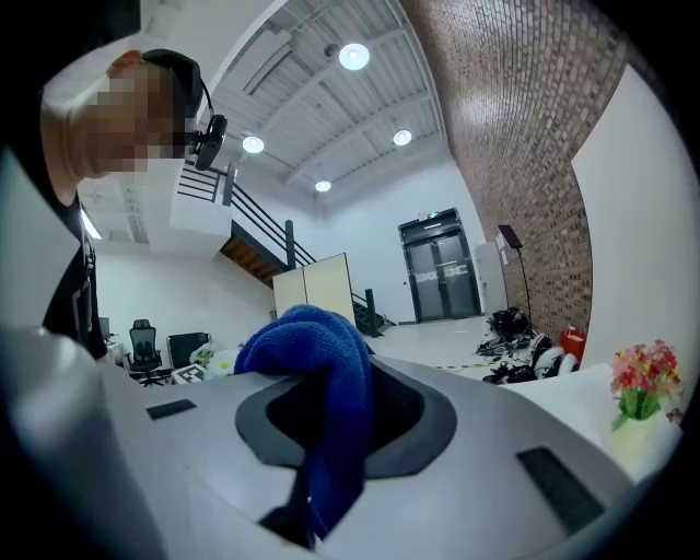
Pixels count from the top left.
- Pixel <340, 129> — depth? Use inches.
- 167.8 inches.
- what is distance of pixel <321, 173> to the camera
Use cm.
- 609.2 centimeters.
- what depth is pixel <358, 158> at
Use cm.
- 557.8 centimeters.
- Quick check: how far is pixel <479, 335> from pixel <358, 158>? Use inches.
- 269.8 inches.
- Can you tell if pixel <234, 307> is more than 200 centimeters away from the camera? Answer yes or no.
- Yes.
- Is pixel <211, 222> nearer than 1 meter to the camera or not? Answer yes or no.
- No.
